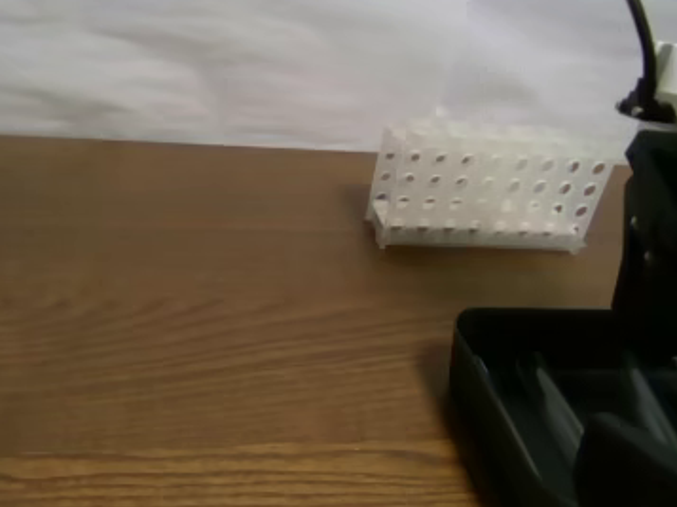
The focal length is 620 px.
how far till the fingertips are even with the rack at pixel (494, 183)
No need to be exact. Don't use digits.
thirty-eight centimetres
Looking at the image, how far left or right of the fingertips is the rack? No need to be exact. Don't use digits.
sixteen centimetres to the right
